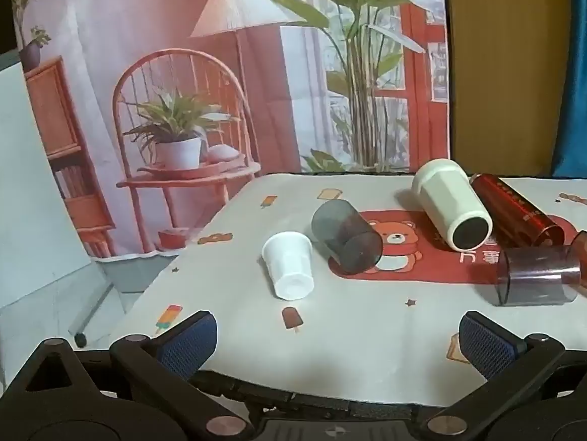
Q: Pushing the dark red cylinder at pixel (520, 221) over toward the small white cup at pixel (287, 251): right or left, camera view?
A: left
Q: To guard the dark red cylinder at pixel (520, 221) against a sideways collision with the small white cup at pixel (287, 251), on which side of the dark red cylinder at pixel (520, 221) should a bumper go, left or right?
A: left
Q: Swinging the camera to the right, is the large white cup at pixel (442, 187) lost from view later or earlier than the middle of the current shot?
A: later
